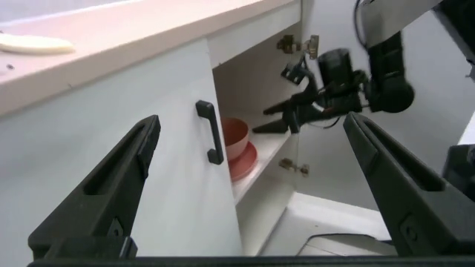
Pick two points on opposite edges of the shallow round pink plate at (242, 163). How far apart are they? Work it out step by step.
Actual span ≈ 4.7 cm
Endpoints: (237, 158), (251, 171)
Span in pixels = √((251 - 237)² + (171 - 158)²) = 19 px
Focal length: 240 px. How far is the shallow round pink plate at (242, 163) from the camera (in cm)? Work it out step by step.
Distance = focal length × actual span / span in pixels = 240 × 4.7 / 19 = 59.4 cm
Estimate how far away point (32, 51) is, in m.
0.174
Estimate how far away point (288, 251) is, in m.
0.819
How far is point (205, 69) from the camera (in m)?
0.290
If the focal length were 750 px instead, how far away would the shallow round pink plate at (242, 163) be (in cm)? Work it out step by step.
Distance = focal length × actual span / span in pixels = 750 × 4.7 / 19 = 185.5 cm
